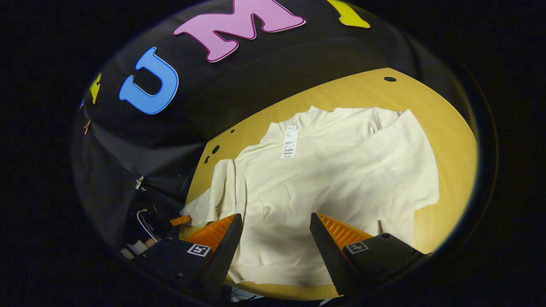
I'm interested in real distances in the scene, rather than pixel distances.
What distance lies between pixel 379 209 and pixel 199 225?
47.3 centimetres

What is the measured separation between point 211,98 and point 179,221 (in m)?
0.548

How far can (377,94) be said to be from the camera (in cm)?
29.5

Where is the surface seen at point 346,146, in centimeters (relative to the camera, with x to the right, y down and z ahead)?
(15.5, -2.6, 26.4)

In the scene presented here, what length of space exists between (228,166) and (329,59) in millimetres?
582

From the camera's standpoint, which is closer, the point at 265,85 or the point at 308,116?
the point at 308,116

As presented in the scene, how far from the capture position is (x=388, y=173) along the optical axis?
0.542ft

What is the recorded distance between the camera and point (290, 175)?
29.8 centimetres

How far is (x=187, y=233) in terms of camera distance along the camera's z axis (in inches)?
14.52

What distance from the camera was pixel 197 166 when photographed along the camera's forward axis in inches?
25.03

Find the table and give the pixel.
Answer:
(443,128)

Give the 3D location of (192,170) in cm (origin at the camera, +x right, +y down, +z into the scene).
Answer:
(-53.2, 9.7, 77.6)

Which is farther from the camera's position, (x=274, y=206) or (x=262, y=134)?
(x=262, y=134)

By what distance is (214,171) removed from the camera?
0.398m

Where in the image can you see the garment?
[324, 179]

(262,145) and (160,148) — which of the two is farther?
(160,148)

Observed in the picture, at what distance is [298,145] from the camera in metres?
0.346

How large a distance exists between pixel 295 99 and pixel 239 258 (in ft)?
2.045

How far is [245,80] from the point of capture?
0.431 m
